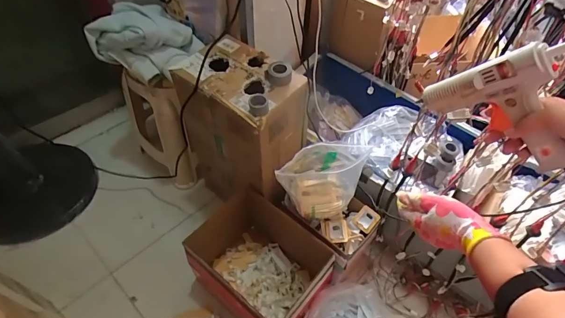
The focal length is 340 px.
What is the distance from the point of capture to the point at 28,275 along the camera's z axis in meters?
1.163

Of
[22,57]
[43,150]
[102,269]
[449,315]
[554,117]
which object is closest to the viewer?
[554,117]

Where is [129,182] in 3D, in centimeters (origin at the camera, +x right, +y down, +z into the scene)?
(-57.8, 8.8, 134.0)

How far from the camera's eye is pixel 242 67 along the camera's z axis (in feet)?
2.961

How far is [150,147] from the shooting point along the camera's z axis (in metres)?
1.300

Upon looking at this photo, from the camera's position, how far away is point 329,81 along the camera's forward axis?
1420 millimetres

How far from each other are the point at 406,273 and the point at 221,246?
64.8 centimetres

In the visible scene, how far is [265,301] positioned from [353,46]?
996 mm

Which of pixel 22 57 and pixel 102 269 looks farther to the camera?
pixel 22 57

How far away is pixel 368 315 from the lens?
3.399 ft

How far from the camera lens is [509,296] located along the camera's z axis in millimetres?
316

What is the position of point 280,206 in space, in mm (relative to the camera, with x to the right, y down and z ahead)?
(-3, 146, 1029)

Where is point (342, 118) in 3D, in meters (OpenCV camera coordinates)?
(0.259, -0.172, 1.418)

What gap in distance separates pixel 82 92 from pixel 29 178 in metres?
0.566

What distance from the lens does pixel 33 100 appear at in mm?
1670

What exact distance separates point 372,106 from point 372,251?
0.570m

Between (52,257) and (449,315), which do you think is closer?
(449,315)

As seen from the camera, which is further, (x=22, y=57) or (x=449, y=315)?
(x=22, y=57)

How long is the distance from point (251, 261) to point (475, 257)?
89.0 centimetres

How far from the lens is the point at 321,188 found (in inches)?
38.89

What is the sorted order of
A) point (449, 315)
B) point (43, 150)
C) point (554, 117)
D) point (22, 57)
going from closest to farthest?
point (554, 117)
point (449, 315)
point (43, 150)
point (22, 57)

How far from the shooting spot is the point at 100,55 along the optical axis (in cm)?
107.4

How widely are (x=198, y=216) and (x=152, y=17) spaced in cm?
68.6
